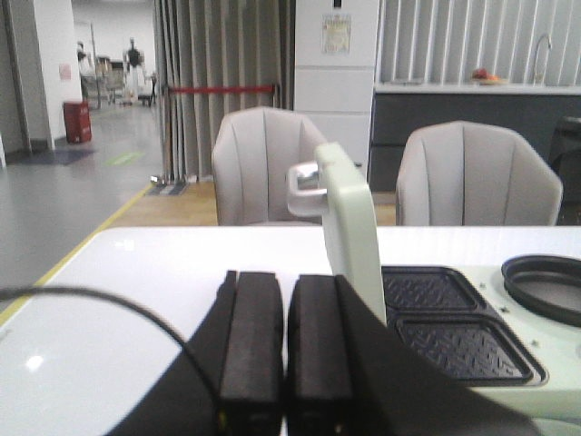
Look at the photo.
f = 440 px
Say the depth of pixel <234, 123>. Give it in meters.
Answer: Pixel <234, 123> sits about 1.732 m away.
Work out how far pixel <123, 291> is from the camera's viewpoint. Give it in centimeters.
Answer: The camera is 67.9 cm from pixel <123, 291>.
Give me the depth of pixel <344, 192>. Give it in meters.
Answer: The camera is 0.352 m from pixel <344, 192>.
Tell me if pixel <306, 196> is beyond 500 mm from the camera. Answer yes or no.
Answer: no
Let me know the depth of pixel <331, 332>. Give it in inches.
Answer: I'd estimate 3.6 in.
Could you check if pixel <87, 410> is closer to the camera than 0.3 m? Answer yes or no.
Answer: no
